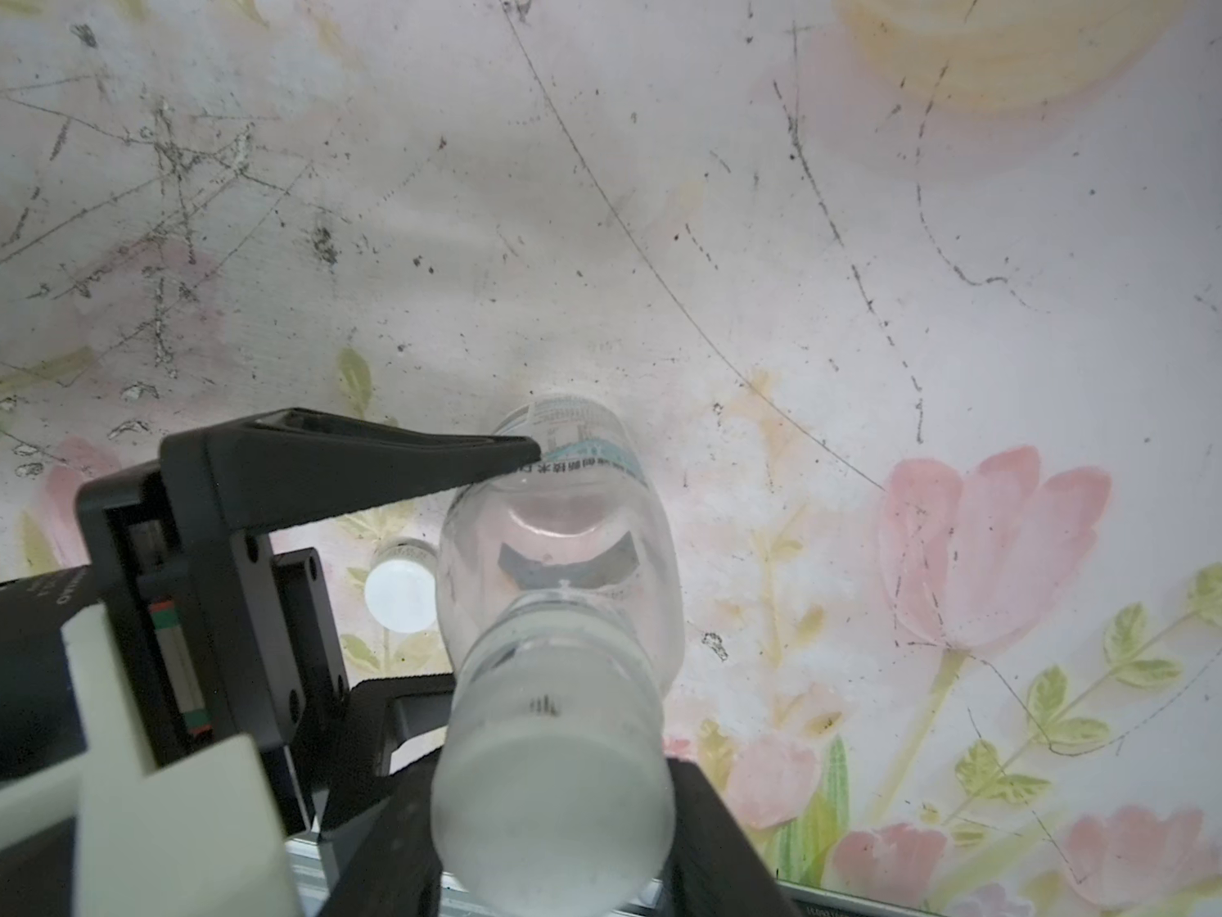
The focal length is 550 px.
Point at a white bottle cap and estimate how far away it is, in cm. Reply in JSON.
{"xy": [399, 588], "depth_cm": 26.7}
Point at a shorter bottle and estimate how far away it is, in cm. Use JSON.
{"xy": [589, 762], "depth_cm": 8.1}
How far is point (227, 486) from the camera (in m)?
0.118
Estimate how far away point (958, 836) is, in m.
0.315
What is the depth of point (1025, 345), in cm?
23.3
